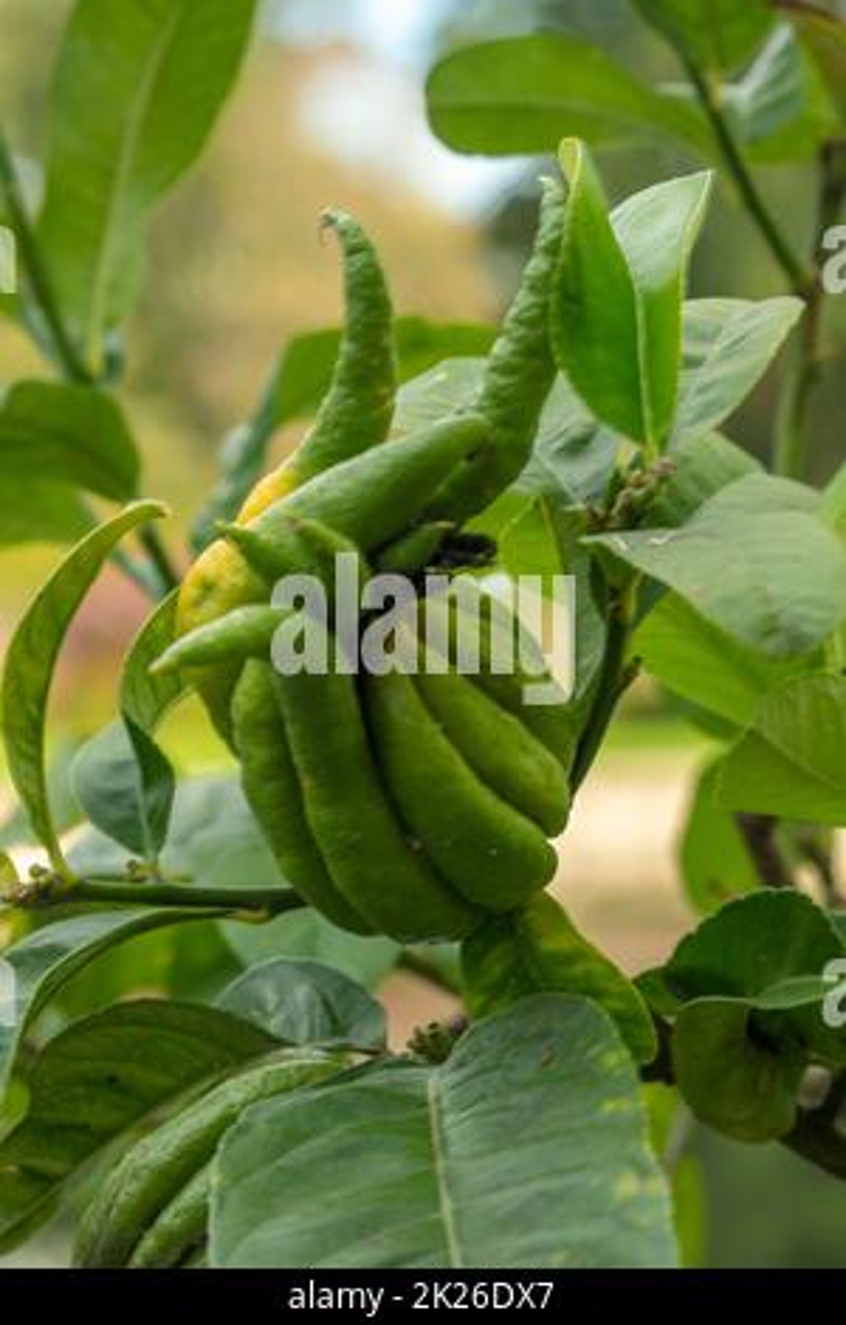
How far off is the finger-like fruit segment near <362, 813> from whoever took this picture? 65.1 cm
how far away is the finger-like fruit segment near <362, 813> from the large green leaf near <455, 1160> 7.0 cm
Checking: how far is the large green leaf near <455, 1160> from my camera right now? 65.0 cm
